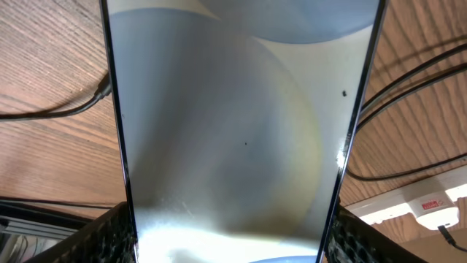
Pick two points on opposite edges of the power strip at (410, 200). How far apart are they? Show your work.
True size ~ 4.7 cm
Endpoints: (405, 185), (416, 217)
Size in pixels = sqrt((416 - 405)**2 + (217 - 185)**2) = 34 px
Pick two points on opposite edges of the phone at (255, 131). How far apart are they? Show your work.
True size ~ 7.6 cm
Endpoints: (117, 131), (354, 131)
Size in pixels = 354 - 117 = 237 px
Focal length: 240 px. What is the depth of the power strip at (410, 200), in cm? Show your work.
Distance from the camera = focal length * true size / size in pixels = 240 * 4.7 / 34 = 33.2 cm
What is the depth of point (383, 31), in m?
0.162
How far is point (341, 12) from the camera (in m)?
0.062
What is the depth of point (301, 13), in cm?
6.3
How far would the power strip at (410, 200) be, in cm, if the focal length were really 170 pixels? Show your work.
Distance from the camera = focal length * true size / size in pixels = 170 * 4.7 / 34 = 23.5 cm
